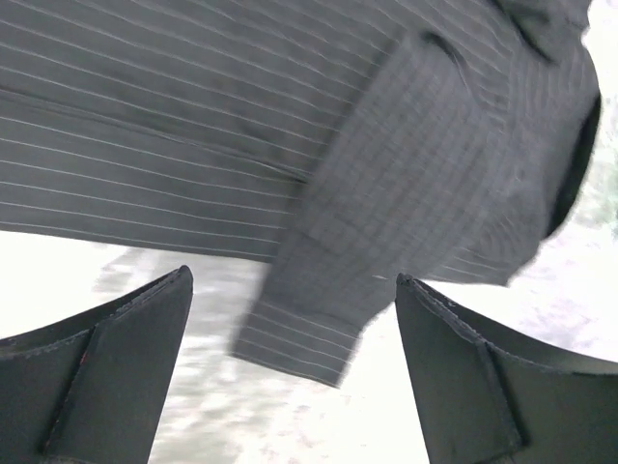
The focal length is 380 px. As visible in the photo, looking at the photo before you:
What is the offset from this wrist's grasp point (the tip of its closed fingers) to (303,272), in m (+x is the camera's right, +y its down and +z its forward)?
(0.003, 0.013, 0.158)

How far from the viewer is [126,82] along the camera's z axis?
0.223 metres

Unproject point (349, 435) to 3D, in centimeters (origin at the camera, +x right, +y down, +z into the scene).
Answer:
(4.2, 20.3, 37.9)

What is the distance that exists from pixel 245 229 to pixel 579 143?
1.268ft

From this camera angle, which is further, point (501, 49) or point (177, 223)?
point (501, 49)

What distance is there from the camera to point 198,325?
0.935 feet

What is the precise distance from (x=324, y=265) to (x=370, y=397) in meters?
0.161

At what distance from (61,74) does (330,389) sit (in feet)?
1.047

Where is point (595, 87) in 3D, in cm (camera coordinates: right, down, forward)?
(31.4, -16.0, 40.8)

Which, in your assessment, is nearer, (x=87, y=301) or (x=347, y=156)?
(x=87, y=301)

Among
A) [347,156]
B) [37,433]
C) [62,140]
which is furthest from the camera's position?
[347,156]

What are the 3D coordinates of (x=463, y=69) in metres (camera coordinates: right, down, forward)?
(0.136, -0.144, 0.327)

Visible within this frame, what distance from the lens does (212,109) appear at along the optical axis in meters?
0.246

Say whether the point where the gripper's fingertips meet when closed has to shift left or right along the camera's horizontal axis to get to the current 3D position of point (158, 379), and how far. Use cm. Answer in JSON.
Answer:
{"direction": "left", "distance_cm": 4.1}

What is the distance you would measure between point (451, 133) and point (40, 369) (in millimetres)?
303

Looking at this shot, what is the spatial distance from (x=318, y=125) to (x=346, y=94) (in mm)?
33

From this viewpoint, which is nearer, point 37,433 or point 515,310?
point 37,433

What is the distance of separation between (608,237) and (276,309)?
18.28 inches

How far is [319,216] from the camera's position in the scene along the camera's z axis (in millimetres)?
295

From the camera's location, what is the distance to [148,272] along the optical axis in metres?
0.260

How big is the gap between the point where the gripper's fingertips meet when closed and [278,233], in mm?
140

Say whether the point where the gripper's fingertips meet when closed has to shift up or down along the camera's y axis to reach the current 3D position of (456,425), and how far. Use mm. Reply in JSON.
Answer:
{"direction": "down", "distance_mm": 28}

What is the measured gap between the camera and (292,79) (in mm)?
262

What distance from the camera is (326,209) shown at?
29.6 cm

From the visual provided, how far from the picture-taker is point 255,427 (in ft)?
1.080

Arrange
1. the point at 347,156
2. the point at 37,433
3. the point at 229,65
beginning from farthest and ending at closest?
the point at 347,156 > the point at 229,65 > the point at 37,433

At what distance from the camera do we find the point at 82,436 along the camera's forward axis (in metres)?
0.080
